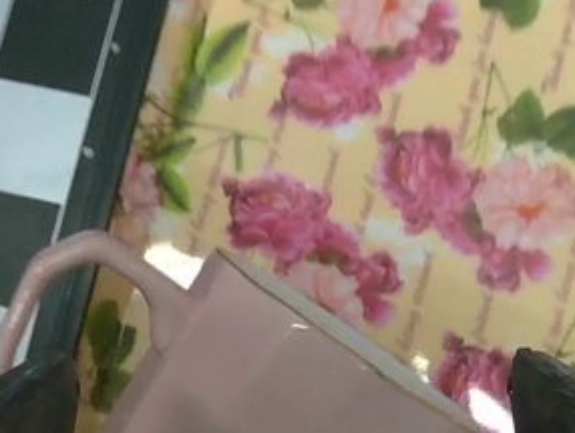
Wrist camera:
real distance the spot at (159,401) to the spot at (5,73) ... 14 cm
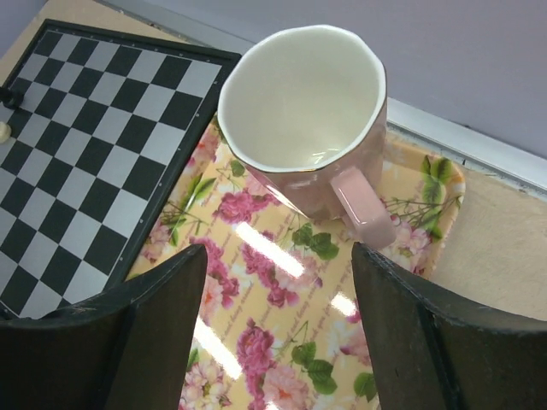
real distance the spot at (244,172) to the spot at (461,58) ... 18 cm
